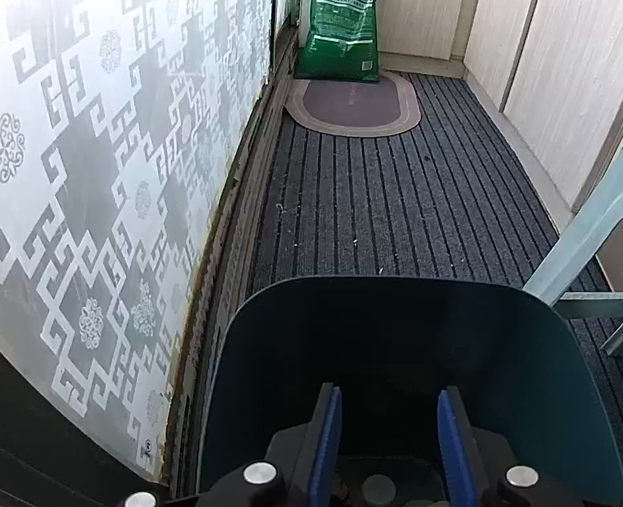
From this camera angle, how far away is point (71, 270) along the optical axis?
19.5 centimetres

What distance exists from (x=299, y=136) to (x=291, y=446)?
0.921m

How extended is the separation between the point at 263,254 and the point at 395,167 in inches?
14.74

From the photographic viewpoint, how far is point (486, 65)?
3.499 ft

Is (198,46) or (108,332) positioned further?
(198,46)

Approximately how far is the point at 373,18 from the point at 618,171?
1.118 meters

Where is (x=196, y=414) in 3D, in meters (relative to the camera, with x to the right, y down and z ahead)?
(-0.121, 0.157, 0.379)

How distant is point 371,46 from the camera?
1.157 metres

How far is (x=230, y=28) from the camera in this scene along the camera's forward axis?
0.491 m

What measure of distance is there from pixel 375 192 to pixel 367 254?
6.86 inches

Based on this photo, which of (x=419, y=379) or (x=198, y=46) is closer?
(x=419, y=379)

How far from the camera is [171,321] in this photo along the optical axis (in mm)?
359

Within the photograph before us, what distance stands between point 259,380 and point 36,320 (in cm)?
15.2

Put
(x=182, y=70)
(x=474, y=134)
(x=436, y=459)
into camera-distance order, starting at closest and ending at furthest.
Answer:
(x=182, y=70) < (x=436, y=459) < (x=474, y=134)

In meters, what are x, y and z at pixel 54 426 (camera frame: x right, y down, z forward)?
(-0.127, 0.075, 0.154)

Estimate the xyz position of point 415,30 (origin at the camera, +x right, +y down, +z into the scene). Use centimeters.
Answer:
(31.6, -77.0, 122.3)

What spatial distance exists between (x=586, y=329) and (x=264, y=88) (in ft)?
2.583

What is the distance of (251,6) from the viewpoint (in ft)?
1.944

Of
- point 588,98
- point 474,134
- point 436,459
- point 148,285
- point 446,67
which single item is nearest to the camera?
point 148,285

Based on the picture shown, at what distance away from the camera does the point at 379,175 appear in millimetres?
843

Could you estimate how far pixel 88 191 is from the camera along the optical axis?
0.691 feet

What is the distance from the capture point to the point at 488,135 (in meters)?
1.013

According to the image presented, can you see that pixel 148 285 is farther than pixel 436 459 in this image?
No
